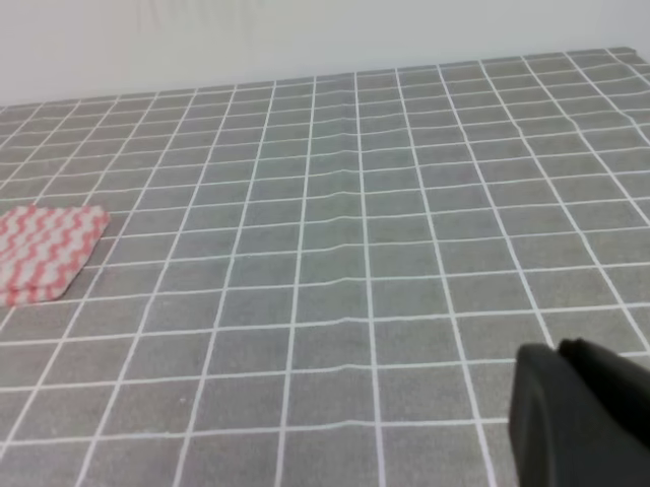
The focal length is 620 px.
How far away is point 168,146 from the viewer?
0.587 meters

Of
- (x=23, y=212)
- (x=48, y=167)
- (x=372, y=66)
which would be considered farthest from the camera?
(x=372, y=66)

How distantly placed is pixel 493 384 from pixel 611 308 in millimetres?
90

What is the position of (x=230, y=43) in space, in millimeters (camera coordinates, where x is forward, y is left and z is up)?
(682, 92, 240)

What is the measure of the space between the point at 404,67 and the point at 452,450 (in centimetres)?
52.2

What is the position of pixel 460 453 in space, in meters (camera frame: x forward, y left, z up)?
(0.272, -0.064, -0.084)

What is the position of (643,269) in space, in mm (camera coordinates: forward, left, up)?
(367, -194, -5)

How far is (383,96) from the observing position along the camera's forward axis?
25.20 inches

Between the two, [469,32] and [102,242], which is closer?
[102,242]

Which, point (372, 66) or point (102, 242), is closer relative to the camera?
point (102, 242)

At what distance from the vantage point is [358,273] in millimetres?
389

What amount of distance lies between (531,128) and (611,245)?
0.609ft

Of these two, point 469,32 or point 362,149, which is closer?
point 362,149

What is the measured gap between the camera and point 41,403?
320mm

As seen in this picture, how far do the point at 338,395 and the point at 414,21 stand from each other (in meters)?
0.490

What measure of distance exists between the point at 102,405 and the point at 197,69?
1.591 ft

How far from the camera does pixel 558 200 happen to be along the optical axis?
17.30 inches

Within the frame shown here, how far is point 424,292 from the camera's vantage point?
36.7 centimetres

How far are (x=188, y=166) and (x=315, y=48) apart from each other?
9.19 inches

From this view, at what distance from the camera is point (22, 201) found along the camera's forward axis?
52.2 centimetres

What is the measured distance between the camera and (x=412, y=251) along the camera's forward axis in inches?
15.88

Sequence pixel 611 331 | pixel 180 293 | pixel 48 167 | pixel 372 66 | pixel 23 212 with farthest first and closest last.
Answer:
pixel 372 66 > pixel 48 167 > pixel 23 212 > pixel 180 293 > pixel 611 331

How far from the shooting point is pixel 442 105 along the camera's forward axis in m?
0.606
